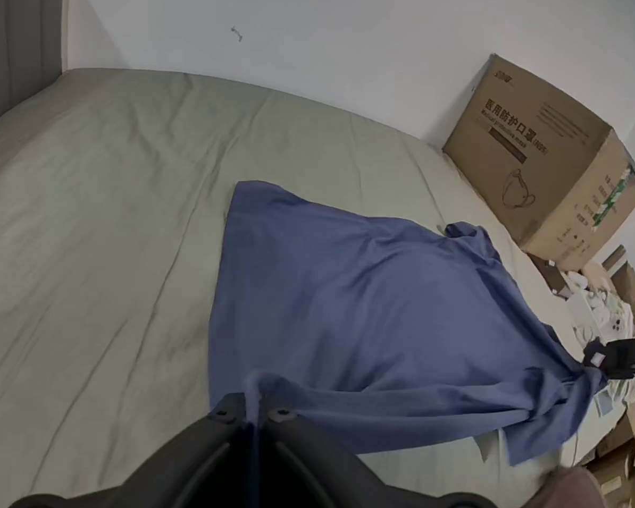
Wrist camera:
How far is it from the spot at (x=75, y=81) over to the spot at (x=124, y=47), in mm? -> The distance is about 216 millimetres.
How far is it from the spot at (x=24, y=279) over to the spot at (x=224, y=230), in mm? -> The distance is about 260 millimetres.
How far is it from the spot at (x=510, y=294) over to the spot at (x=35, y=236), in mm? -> The distance is about 776 millimetres.
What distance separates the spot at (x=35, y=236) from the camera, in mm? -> Maybe 258 millimetres.
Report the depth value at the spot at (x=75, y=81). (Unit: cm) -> I'd estimate 60.2 centimetres.
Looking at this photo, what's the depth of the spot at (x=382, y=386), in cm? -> It's 30.0 centimetres away.
